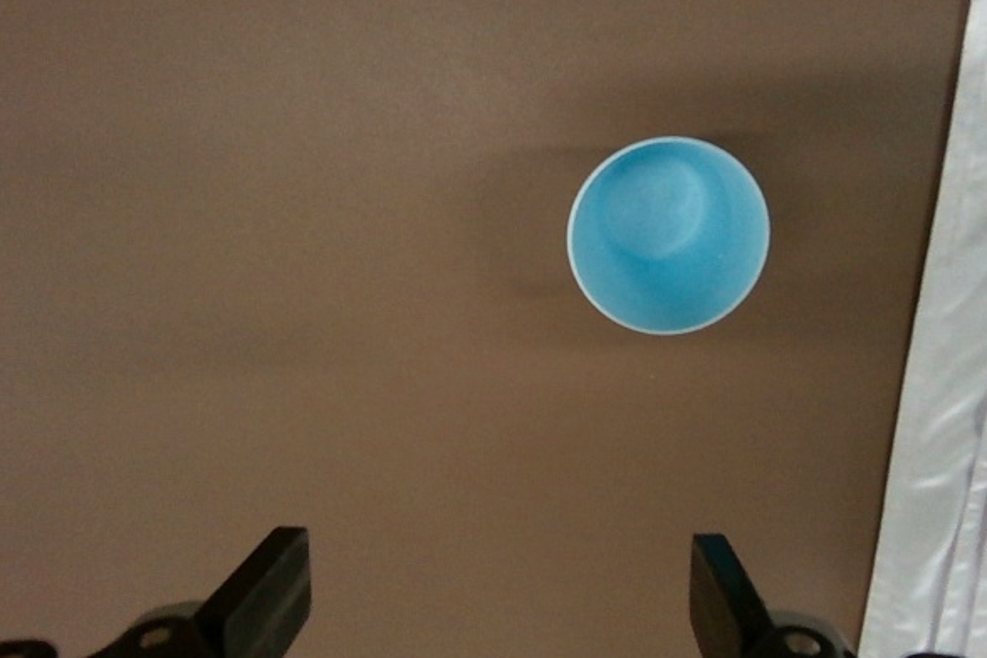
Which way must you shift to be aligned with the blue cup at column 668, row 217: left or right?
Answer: Right.
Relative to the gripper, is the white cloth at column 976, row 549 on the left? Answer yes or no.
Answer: No.
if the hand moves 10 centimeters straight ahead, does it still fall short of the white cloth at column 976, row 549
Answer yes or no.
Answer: Yes.
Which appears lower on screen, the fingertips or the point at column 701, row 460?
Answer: The fingertips.
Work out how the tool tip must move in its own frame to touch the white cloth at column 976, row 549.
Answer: Right: 25.6 centimeters, then down: 8.7 centimeters, then forward: 19.5 centimeters.
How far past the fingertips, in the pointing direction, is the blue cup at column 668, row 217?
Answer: About 17.0 centimeters.
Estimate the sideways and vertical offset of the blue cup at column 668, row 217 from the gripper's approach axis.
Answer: Right: 7.3 centimeters, then up: 9.8 centimeters.
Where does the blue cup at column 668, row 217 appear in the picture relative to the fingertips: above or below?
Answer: Above.
